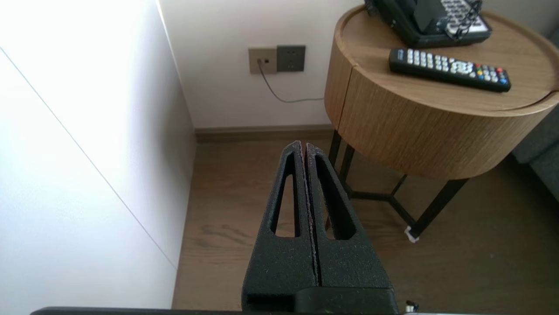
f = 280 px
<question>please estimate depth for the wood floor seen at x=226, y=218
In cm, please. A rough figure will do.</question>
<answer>Estimated at 91 centimetres.</answer>
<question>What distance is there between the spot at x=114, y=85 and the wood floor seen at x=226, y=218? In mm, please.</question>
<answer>Straight line: 543 millimetres.</answer>
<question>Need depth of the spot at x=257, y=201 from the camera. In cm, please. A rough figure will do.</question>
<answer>Close to 95 centimetres.</answer>
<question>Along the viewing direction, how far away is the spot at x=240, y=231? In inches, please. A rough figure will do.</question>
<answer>Roughly 35 inches from the viewpoint.</answer>
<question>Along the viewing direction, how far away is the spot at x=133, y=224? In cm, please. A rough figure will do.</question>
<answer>53 centimetres.</answer>
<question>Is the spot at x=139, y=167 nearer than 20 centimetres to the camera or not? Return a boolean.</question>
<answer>False</answer>
